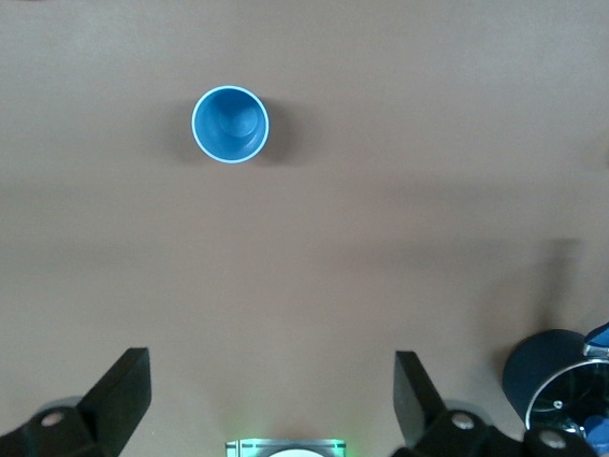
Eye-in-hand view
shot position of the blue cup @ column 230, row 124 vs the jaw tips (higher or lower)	higher
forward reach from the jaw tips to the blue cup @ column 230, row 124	38.1cm
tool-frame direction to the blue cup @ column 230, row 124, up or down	up
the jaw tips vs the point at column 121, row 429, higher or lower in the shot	higher
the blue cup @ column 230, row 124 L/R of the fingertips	left
